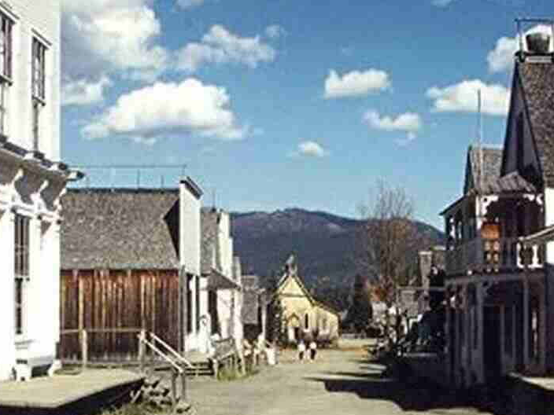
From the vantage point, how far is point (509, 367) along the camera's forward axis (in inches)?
1334

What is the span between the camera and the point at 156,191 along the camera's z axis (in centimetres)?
4558

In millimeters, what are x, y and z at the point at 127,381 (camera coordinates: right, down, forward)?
(-2894, 3365, 23402)

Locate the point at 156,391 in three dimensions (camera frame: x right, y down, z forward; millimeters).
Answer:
(-2716, 4132, 27269)

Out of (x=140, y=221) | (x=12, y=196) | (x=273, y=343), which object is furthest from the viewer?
(x=273, y=343)

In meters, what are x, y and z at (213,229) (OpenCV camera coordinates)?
(-2.95, 1.05, 56.69)

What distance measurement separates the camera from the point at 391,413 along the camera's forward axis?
26.8 meters

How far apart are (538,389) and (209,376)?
72.0 ft

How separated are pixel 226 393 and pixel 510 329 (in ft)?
27.1

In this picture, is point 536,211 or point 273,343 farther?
point 273,343

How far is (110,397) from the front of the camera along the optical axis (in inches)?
975

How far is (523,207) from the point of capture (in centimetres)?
3304

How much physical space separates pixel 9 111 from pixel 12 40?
1.21 metres

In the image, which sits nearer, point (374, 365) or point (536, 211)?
point (536, 211)

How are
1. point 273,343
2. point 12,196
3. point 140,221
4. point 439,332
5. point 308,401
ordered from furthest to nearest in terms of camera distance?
point 273,343, point 439,332, point 140,221, point 308,401, point 12,196

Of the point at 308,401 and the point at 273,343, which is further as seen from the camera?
the point at 273,343

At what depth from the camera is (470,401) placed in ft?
102

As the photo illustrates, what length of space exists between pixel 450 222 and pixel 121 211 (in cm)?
1332

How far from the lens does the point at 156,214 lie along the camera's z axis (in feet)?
148

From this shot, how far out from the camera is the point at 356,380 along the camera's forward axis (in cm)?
4413

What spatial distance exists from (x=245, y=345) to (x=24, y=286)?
36.8 metres

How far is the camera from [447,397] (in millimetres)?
33123

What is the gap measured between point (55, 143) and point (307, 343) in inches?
2041
